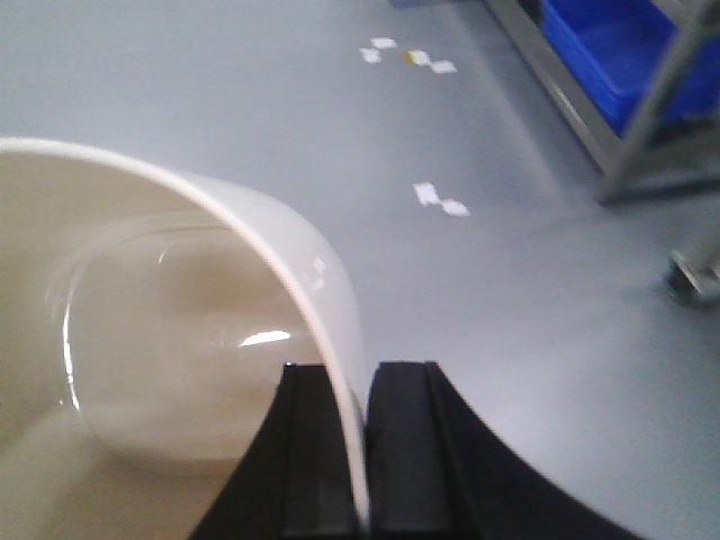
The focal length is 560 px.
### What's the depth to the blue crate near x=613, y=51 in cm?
About 161cm

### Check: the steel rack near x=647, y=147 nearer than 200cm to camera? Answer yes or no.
Yes

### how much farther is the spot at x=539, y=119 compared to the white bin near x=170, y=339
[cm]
About 138cm

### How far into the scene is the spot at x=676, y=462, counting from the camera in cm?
About 105cm

